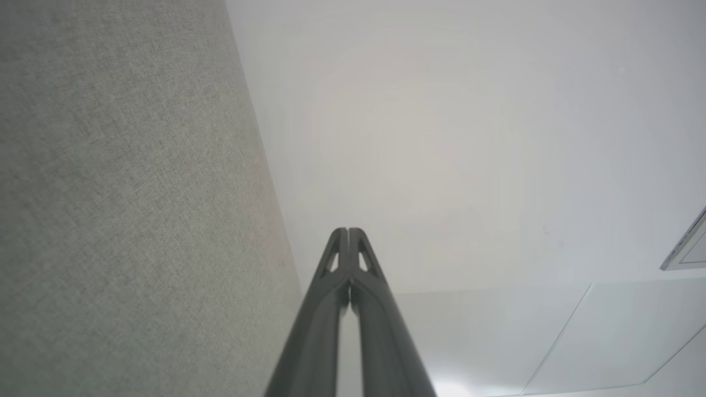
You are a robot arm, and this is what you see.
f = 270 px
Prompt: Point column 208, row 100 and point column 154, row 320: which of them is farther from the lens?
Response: point column 208, row 100

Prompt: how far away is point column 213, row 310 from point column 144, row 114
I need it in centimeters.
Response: 15.5

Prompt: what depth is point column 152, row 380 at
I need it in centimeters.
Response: 16.0

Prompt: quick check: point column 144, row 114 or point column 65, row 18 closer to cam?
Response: point column 65, row 18

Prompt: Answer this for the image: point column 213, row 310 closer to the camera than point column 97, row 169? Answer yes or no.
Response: no

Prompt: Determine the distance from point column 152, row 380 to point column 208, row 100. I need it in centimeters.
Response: 20.9

